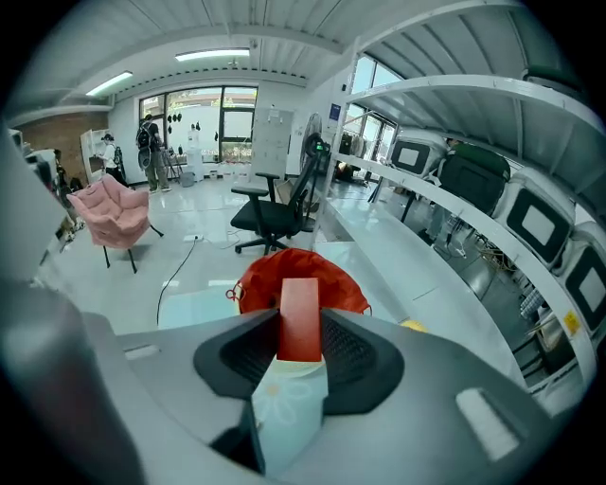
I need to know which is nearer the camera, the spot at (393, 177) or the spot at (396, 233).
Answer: the spot at (393, 177)
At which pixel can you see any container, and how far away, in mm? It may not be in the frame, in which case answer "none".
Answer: (255, 278), 212 millimeters
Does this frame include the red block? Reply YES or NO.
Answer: YES
